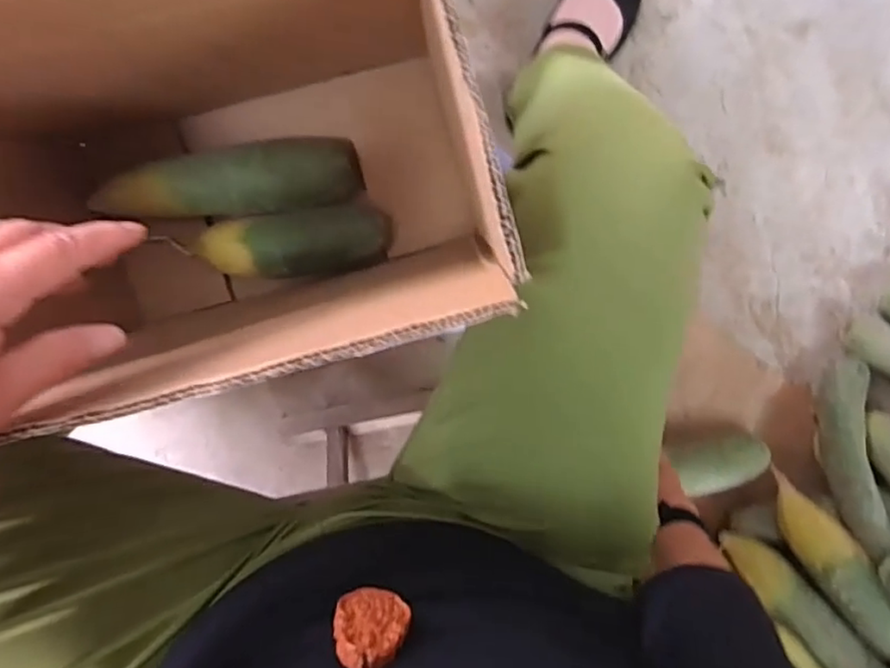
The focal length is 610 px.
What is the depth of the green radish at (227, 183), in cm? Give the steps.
Opposite edges: (90, 200), (361, 167)
True size ≈ 24.2 cm
Size in the image = sqrt((361 - 90)^2 + (200 - 167)^2) = 273 px
Distance = focal length * true size / size in the image = 610 * 24.2 / 273 = 54.1 cm
